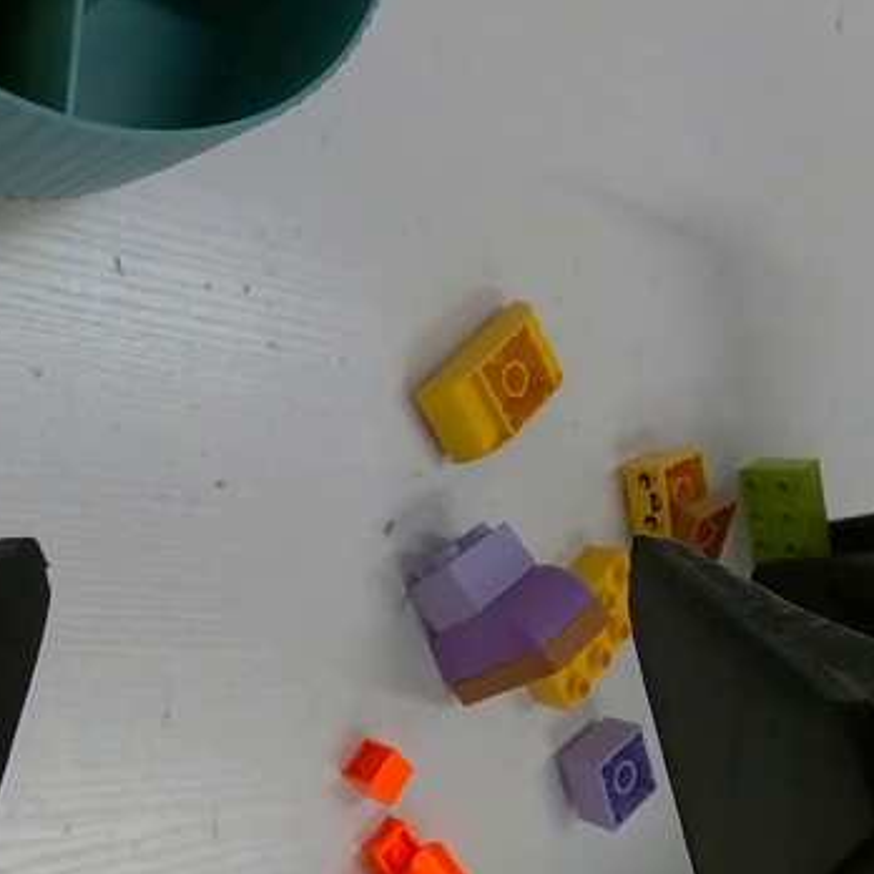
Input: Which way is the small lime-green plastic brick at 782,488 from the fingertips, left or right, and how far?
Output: Laterally, the small lime-green plastic brick at 782,488 lies away from the gripper tips by 0.207 m right.
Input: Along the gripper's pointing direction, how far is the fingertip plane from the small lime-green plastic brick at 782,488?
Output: The fingertips would draw level with the small lime-green plastic brick at 782,488 after a forward move of 0.203 m.
